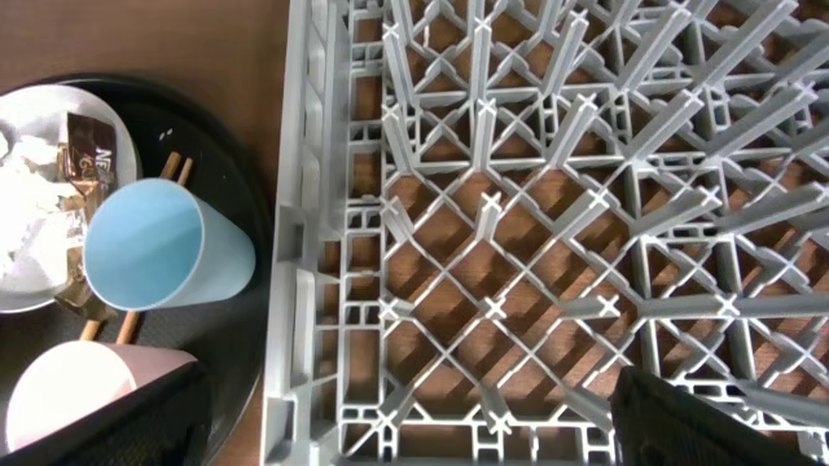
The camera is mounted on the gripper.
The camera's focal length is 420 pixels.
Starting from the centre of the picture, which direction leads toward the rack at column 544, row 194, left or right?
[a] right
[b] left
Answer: [a]
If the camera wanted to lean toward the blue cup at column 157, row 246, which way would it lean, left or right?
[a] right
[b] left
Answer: [b]
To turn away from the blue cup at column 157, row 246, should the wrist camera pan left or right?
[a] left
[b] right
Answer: [b]
